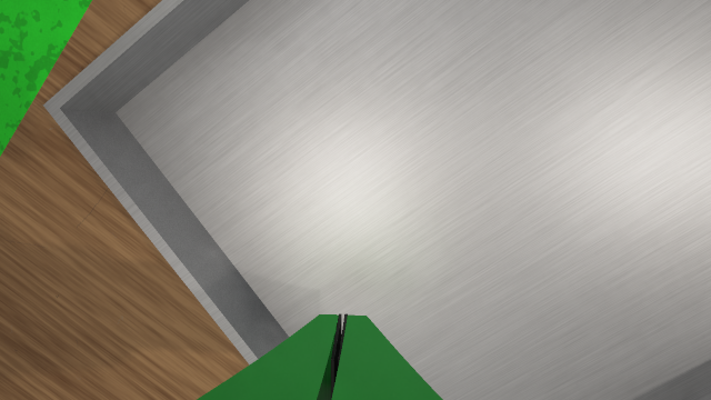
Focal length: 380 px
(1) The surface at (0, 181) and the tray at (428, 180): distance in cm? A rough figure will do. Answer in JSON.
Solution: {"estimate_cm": 20}
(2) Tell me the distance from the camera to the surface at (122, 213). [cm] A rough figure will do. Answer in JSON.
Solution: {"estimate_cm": 17}
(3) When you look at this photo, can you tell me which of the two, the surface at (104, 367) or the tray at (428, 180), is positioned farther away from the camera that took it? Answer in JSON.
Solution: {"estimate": "surface at (104, 367)"}
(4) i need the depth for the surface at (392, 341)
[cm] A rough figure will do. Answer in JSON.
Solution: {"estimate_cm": 17}
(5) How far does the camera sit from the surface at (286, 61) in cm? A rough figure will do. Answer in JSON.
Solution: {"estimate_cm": 15}
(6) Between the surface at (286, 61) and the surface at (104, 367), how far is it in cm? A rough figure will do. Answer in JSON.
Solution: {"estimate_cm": 17}
